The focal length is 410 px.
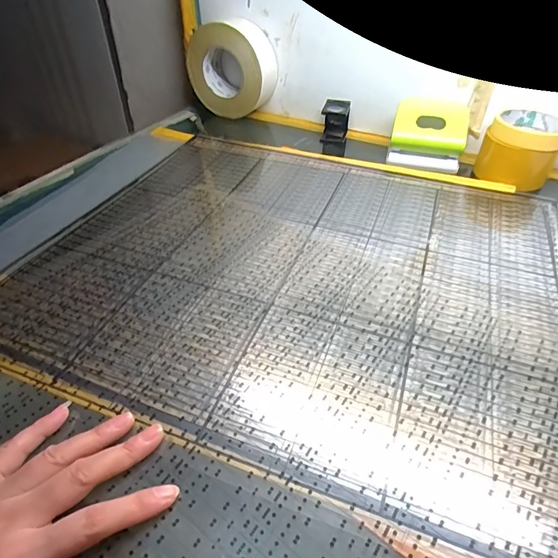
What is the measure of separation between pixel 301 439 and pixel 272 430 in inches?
0.79

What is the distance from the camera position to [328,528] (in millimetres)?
231

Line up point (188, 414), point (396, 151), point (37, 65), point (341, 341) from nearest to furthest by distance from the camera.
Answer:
1. point (188, 414)
2. point (341, 341)
3. point (396, 151)
4. point (37, 65)

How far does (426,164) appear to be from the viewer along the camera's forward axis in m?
0.584

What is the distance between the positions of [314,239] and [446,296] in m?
0.145

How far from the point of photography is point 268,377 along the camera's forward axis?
0.303 meters

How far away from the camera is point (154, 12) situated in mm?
845

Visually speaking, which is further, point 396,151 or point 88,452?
point 396,151

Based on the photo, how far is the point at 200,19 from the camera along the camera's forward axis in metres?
0.679

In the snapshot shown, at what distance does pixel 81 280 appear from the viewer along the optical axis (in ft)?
1.263

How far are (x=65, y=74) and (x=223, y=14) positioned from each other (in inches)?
25.82

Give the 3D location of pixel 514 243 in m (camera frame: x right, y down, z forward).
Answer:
(0.255, -0.038, 0.438)

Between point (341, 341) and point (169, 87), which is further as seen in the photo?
point (169, 87)

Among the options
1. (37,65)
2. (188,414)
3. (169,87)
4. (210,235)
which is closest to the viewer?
(188,414)

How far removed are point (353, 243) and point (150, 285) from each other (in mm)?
212

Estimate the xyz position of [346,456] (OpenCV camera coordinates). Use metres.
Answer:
(0.043, 0.113, 0.258)

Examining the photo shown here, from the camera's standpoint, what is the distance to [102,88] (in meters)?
1.142

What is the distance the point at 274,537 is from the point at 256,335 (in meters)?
0.145

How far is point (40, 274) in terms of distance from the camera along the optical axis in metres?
0.390

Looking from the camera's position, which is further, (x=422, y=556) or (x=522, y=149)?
(x=522, y=149)

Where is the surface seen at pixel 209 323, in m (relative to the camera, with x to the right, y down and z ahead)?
(-0.059, 0.037, 0.343)

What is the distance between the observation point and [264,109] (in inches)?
28.47

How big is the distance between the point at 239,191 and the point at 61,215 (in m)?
0.218
